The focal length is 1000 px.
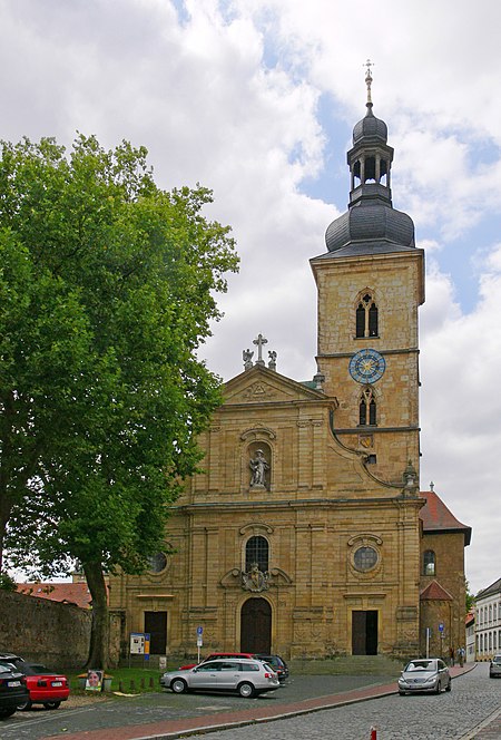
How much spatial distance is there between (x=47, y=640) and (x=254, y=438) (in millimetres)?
19434

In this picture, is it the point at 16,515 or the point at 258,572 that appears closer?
the point at 16,515

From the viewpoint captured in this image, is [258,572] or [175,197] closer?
[175,197]

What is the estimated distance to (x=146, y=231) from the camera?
32688mm

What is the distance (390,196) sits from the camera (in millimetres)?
63625

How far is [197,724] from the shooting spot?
21562 millimetres

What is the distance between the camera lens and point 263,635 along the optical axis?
53312 mm

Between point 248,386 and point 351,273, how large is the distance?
1033 cm

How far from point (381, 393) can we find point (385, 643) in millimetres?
14611

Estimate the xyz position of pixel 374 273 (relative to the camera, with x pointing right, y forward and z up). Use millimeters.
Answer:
(7558, 60781, 5864)

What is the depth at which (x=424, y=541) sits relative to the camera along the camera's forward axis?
6812 centimetres

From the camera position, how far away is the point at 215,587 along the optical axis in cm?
5434

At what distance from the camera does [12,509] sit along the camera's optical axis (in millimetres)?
34188

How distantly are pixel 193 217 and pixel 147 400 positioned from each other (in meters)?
12.2

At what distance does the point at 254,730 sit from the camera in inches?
814

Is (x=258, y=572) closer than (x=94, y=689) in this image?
No

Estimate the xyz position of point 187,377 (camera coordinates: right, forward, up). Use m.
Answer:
(-2.35, 37.28, -0.27)

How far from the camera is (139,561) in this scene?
35875 millimetres

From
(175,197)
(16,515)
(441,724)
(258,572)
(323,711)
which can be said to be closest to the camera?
(441,724)

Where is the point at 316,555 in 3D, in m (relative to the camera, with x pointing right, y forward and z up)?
(3.52, 53.03, -9.85)

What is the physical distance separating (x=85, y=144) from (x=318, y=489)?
24.4 m

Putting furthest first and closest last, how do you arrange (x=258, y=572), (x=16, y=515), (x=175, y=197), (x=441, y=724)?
(x=258, y=572)
(x=175, y=197)
(x=16, y=515)
(x=441, y=724)

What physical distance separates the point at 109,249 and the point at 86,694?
44.0 ft
